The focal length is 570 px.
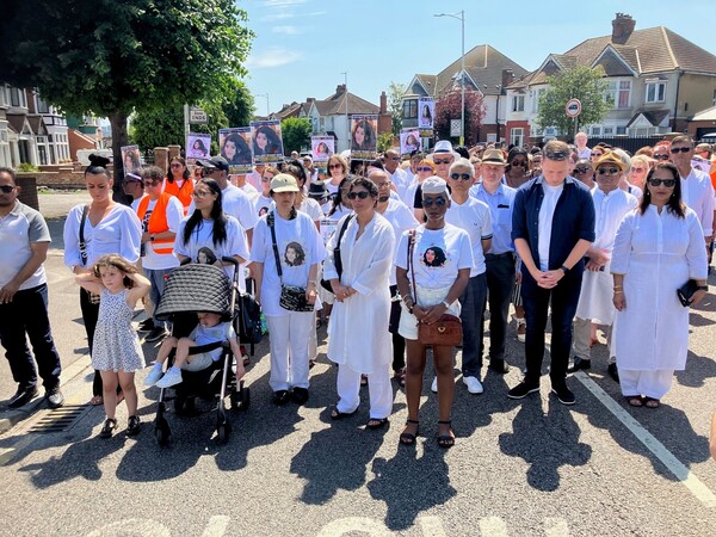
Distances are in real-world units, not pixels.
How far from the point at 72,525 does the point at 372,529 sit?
1891 millimetres

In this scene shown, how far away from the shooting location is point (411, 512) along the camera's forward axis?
3637mm

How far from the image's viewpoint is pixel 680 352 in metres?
5.09

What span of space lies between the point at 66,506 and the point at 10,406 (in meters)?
1.99

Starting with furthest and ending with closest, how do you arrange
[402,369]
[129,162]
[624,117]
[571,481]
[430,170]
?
[624,117], [129,162], [430,170], [402,369], [571,481]

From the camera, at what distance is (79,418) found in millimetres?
5188

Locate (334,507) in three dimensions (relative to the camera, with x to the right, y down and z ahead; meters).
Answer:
(-0.15, 1.56, 3.71)

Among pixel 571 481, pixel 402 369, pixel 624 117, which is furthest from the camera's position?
pixel 624 117

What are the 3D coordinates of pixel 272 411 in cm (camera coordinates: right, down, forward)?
(-79, 132, 526)

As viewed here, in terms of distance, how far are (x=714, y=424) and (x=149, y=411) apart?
4.57 metres

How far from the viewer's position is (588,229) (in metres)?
5.06

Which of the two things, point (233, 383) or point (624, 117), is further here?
point (624, 117)

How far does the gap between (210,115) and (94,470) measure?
31.7 meters

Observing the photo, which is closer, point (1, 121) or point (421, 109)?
point (421, 109)

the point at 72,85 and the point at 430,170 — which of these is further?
the point at 72,85

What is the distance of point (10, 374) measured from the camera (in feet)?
19.8

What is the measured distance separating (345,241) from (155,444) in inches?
89.2

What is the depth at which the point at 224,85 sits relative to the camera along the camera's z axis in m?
17.8

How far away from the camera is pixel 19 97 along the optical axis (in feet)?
159

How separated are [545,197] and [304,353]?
2.68 meters

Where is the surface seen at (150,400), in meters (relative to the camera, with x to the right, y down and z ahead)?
(-2.03, 1.29, 5.58)

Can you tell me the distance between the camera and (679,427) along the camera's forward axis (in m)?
4.70

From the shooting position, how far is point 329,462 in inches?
169
